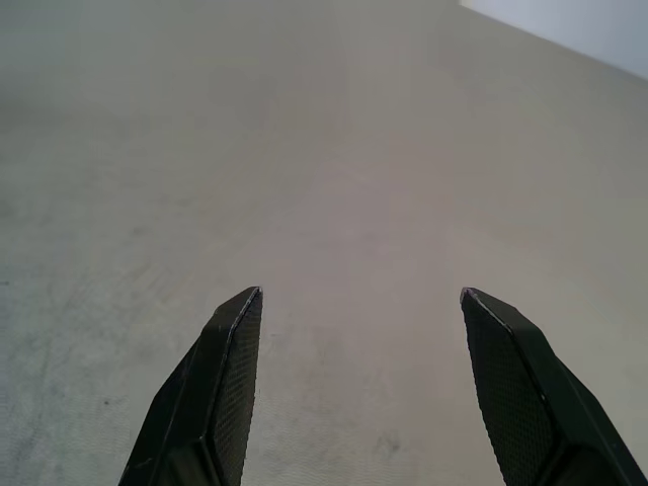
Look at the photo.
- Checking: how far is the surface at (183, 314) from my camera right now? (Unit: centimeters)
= 17.5
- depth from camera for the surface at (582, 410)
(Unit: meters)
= 0.065
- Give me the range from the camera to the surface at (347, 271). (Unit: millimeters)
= 205
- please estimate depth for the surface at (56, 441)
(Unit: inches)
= 5.3
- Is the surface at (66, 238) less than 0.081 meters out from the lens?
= no
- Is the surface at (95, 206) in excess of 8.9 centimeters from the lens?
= yes
